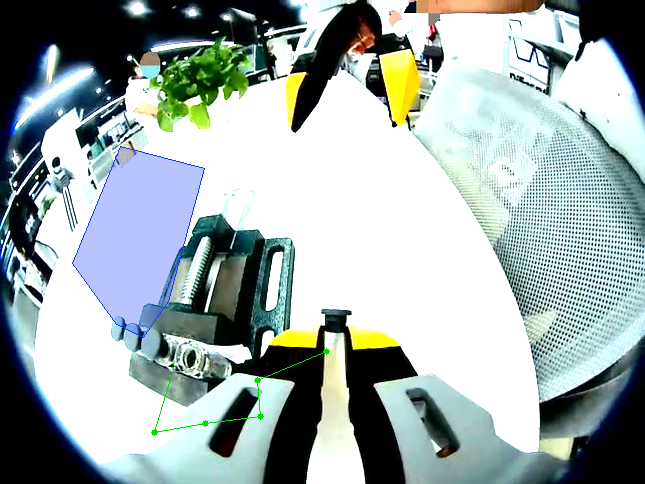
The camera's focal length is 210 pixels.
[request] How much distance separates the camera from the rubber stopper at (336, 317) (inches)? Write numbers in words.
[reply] five inches
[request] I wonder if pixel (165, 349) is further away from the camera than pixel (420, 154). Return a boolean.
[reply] false
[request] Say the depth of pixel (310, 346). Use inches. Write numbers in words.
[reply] three inches
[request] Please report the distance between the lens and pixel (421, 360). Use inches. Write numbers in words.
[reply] four inches
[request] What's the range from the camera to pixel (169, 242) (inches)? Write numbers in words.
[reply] nine inches
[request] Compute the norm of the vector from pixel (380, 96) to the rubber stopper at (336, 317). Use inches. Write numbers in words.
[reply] one hundred fifteen inches
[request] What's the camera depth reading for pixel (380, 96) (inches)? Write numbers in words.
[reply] ninety-one inches
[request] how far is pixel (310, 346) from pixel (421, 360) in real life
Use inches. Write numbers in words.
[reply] three inches
